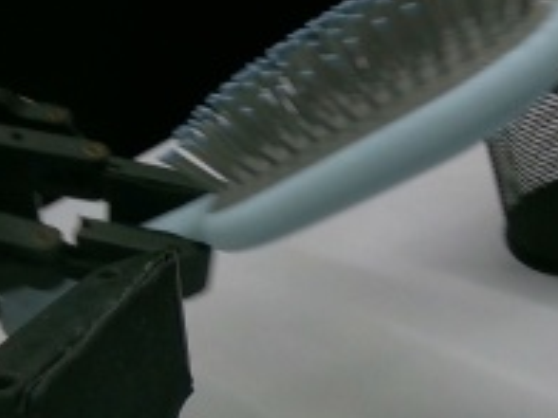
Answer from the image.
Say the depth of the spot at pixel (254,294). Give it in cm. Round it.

Around 35 cm.

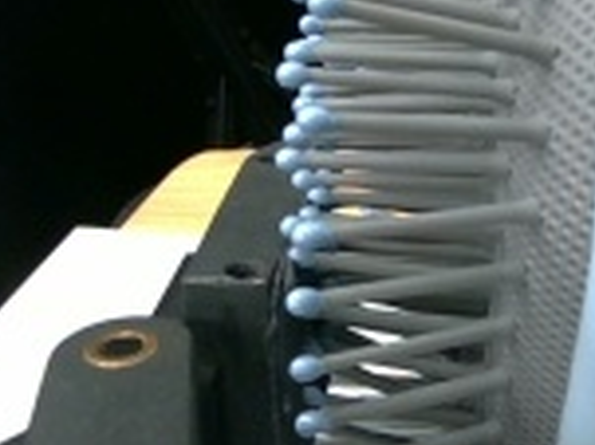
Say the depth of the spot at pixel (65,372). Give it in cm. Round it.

Around 7 cm.

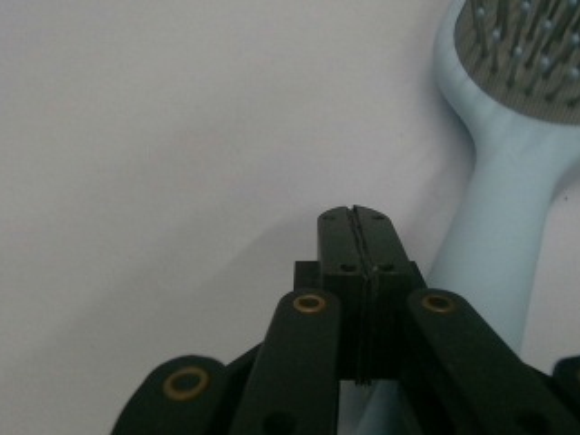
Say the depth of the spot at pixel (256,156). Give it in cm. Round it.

Around 13 cm.

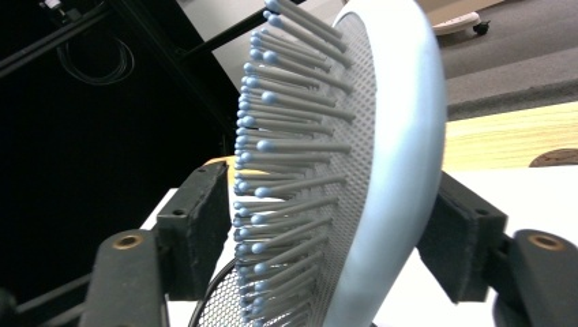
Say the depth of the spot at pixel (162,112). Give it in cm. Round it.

Around 139 cm.

